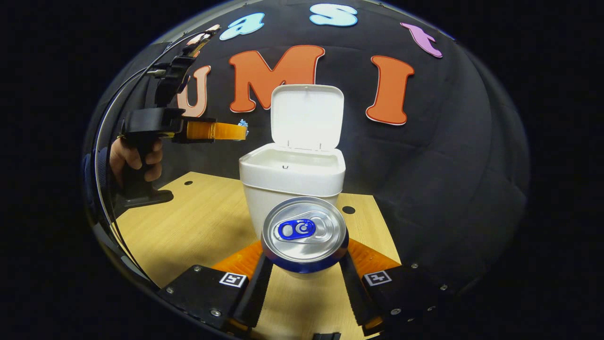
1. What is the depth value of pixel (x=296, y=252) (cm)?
9.0 centimetres
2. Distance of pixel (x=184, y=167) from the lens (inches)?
28.4 inches
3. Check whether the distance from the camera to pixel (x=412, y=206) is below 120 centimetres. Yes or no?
Yes
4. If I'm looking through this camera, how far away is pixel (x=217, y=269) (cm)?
7.3 centimetres
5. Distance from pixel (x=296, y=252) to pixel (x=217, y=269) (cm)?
6.0 centimetres
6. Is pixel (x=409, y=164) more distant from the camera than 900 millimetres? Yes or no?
No
